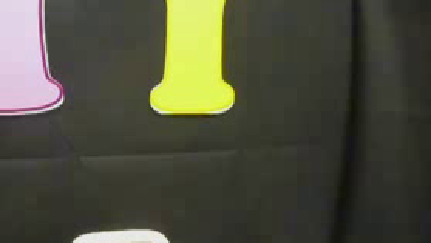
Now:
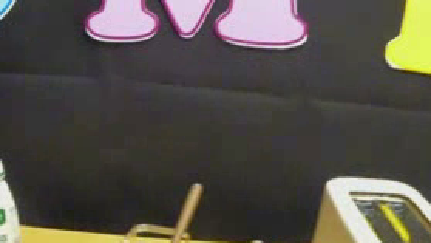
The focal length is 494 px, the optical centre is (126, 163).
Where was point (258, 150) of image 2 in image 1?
[33, 212]
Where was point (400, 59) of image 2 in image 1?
[168, 104]
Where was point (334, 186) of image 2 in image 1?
out of view
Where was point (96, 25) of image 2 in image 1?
out of view
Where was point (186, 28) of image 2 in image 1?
out of view
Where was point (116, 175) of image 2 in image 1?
out of view
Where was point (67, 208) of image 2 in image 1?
out of view
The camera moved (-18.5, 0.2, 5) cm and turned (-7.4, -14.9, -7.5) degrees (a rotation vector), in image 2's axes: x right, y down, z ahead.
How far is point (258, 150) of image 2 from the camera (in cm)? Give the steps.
Match in image 1: (33, 212)
Lens distortion: too large to triangulate
Depth by eye ≈ 90.9 cm
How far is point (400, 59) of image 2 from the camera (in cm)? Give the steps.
Match in image 1: (168, 104)
Lens distortion: too large to triangulate
Depth by eye ≈ 82.2 cm
